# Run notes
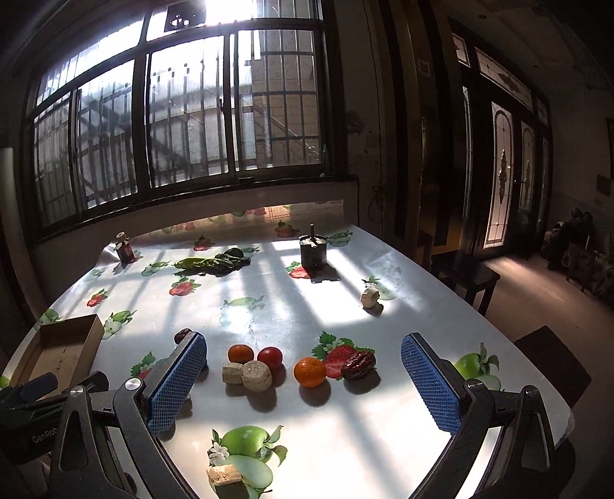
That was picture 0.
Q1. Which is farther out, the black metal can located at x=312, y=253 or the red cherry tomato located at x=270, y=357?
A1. black metal can

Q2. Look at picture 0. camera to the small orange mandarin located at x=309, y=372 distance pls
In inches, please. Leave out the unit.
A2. 9.1

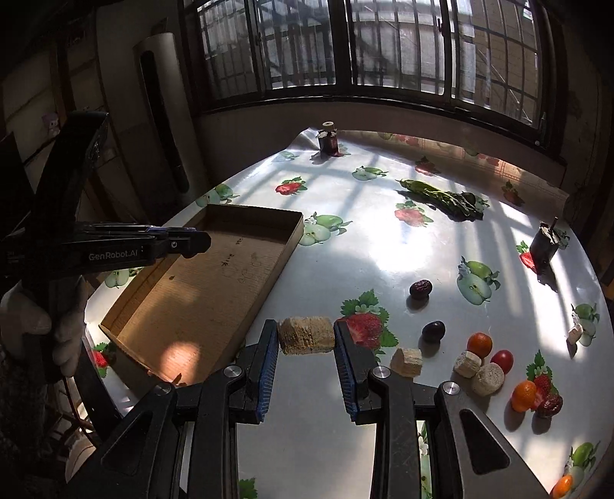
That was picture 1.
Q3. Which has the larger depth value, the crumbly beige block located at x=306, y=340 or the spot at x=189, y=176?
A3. spot at x=189, y=176

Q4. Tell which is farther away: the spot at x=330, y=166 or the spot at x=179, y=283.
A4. spot at x=330, y=166

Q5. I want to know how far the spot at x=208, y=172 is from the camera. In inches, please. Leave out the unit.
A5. 79.6

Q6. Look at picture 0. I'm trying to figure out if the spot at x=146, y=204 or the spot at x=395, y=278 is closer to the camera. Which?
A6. spot at x=395, y=278

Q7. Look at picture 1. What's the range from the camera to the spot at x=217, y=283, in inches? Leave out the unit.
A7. 12.4

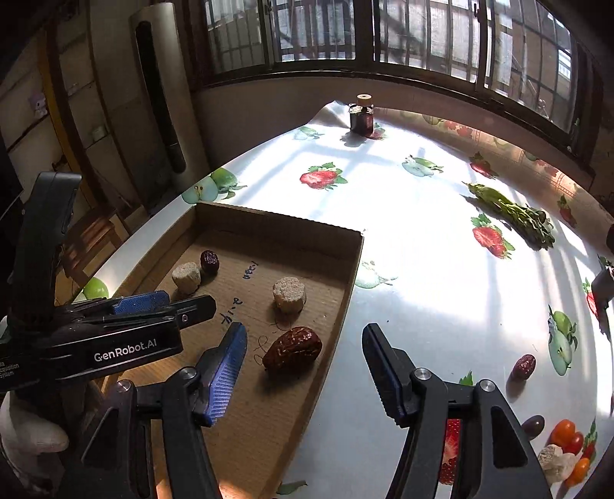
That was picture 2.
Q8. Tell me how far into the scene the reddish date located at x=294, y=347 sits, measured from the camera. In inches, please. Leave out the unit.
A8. 6.0

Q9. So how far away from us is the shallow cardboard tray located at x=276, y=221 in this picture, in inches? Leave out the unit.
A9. 9.1

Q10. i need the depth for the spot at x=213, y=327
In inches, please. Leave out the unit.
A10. 7.5

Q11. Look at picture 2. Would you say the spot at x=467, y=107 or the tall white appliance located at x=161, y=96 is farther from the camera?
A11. tall white appliance located at x=161, y=96

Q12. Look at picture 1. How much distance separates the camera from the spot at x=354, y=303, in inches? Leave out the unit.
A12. 10.8

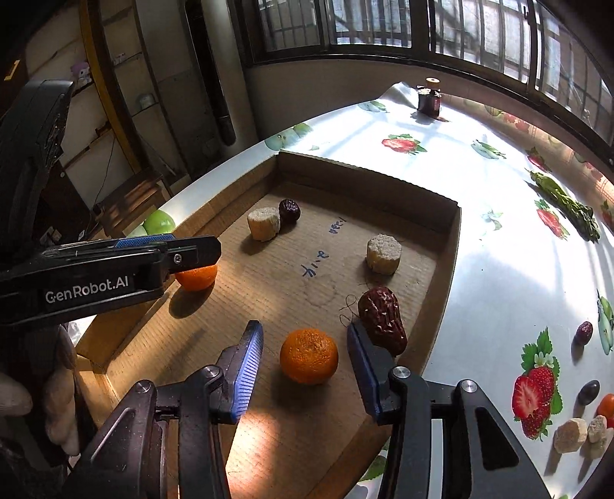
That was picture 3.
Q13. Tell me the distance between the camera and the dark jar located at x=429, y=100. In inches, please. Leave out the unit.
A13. 15.1

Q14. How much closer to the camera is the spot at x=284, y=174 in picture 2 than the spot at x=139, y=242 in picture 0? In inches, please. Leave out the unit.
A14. 13.1

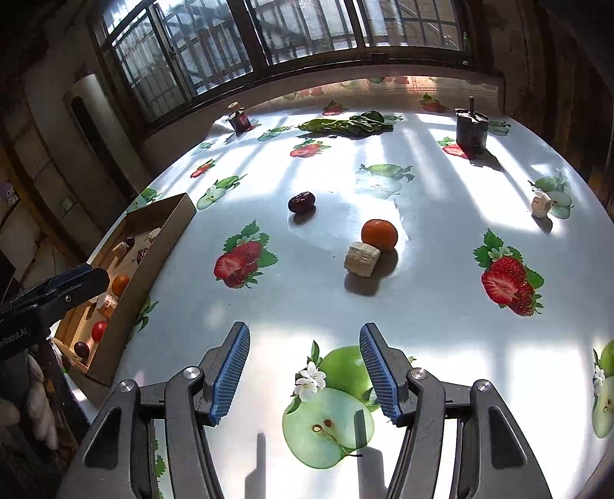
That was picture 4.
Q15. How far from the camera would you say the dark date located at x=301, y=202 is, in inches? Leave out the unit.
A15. 9.9

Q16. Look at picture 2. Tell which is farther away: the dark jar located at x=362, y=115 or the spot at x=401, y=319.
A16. dark jar located at x=362, y=115

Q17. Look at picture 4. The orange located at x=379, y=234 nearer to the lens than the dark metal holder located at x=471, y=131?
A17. Yes.

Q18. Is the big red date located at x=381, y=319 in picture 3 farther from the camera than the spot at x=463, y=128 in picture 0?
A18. No.

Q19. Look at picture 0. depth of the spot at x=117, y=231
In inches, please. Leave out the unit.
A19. 45.5

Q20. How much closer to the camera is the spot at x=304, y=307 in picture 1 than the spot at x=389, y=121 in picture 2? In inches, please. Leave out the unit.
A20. 7.9

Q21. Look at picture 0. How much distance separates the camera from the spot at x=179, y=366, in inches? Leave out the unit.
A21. 3.1

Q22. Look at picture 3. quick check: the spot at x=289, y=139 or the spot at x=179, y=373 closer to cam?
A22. spot at x=179, y=373

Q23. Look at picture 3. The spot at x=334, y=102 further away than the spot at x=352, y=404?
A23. Yes.

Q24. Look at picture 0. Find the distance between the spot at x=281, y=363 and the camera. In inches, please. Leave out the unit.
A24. 10.4

